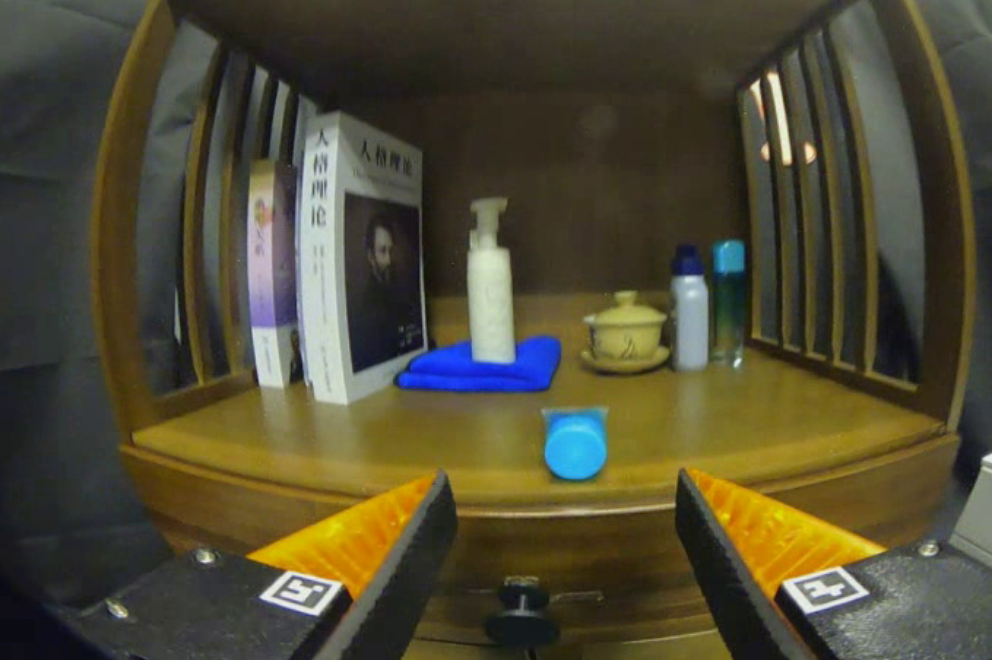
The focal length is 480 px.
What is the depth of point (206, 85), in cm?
36.9
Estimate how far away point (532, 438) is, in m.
0.310
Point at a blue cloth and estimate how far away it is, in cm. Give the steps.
Pixel: (441, 371)
Edges: (411, 364), (558, 364)
Apparent span = 558 - 411 = 147 px
Real span ≈ 15.2 cm
Depth = focal length × real span / apparent span = 480 × 15.2 / 147 = 49.6 cm
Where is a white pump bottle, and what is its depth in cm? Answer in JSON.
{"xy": [487, 259], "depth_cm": 51.0}
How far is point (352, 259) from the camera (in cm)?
42.4
